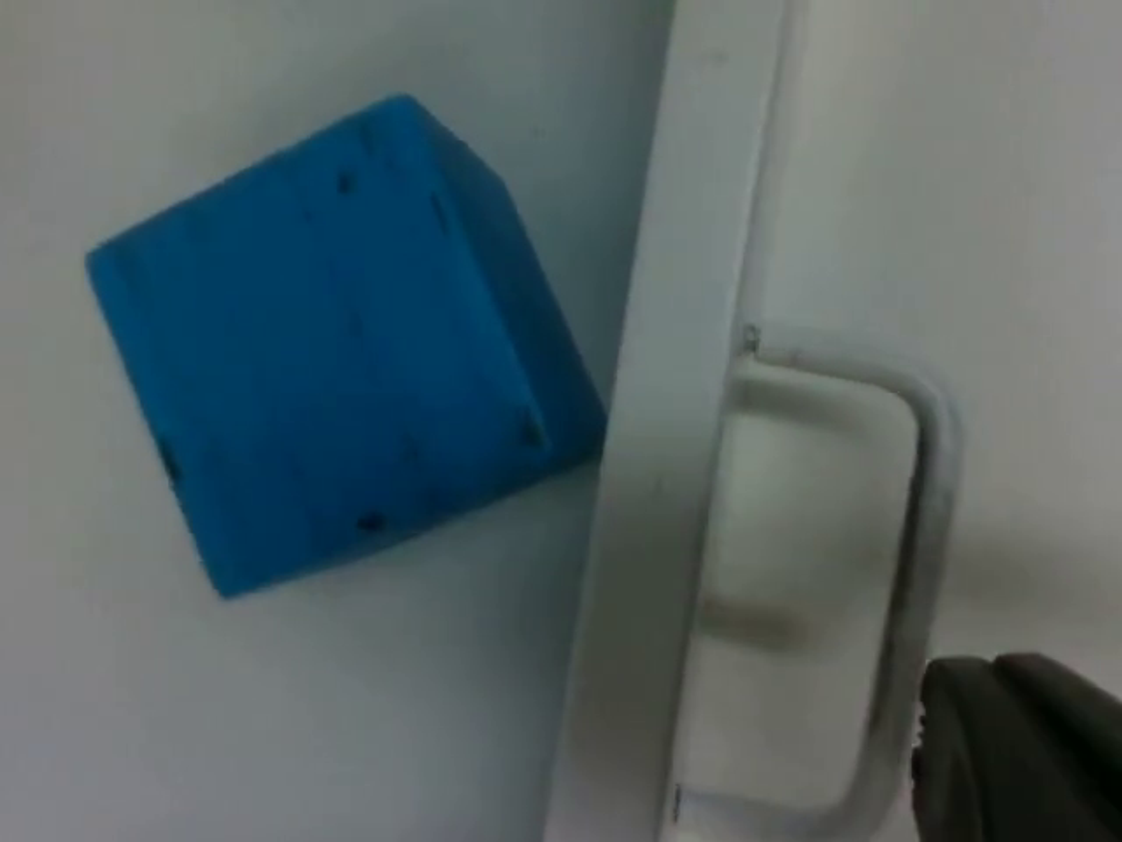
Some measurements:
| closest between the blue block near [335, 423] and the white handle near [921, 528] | the blue block |
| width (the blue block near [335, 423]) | 6.7 cm |
